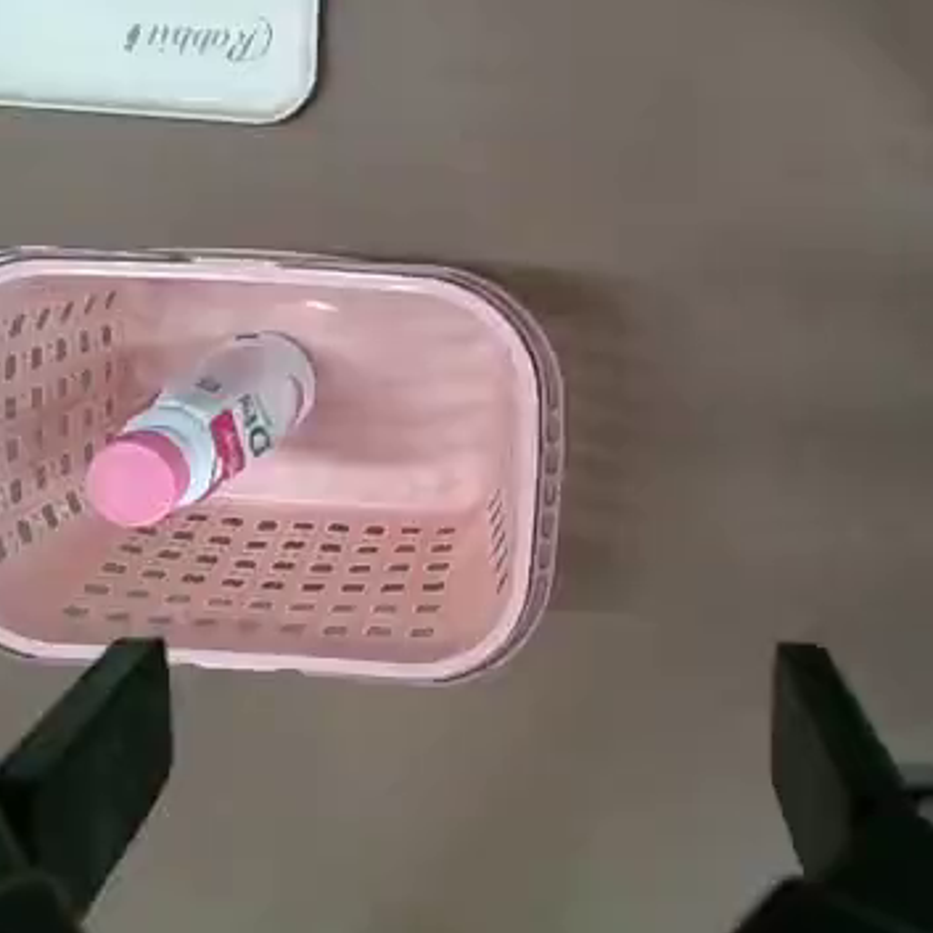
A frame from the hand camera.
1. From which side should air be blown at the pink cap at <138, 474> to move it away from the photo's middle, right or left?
right
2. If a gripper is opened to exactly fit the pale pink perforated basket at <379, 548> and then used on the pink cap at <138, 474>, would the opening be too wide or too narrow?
too wide
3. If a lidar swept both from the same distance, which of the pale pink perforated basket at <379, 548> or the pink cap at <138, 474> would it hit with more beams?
the pale pink perforated basket
